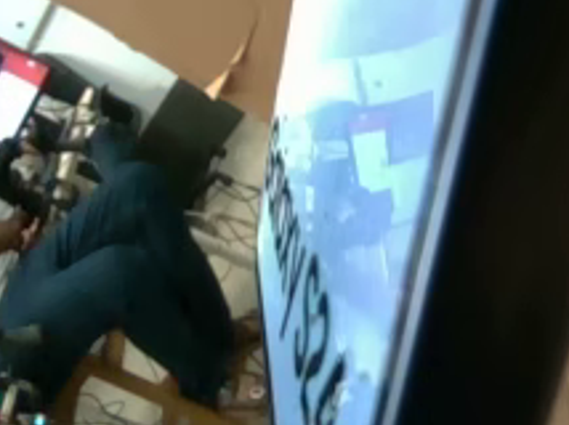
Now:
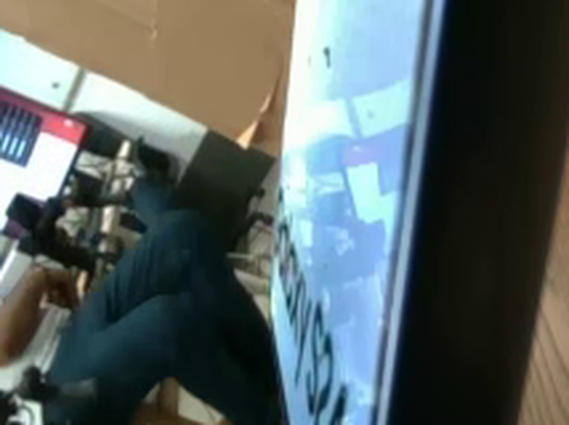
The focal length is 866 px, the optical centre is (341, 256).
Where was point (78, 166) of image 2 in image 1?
[37, 109]
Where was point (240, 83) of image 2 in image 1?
[214, 32]
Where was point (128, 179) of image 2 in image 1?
[89, 126]
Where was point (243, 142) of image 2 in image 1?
[211, 93]
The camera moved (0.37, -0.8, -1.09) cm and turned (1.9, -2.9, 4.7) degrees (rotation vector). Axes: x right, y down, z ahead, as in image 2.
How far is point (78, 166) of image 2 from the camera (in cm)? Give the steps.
Match in image 1: (37, 109)
Lens distortion: small
Without the rotation = (37, 109) rotated by (-1.9, 2.9, -4.7) degrees = (77, 164)
Shift in y = 164 - 166 = -2 px, too small to triangulate
Depth by eye ≈ 339.6 cm
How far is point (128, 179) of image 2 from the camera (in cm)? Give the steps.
Match in image 1: (89, 126)
Lens distortion: small
Without the rotation = (89, 126) rotated by (-1.9, 2.9, -4.7) degrees = (128, 176)
Shift in y = 176 - 179 = -3 px, too small to triangulate
Depth by eye ≈ 336.1 cm
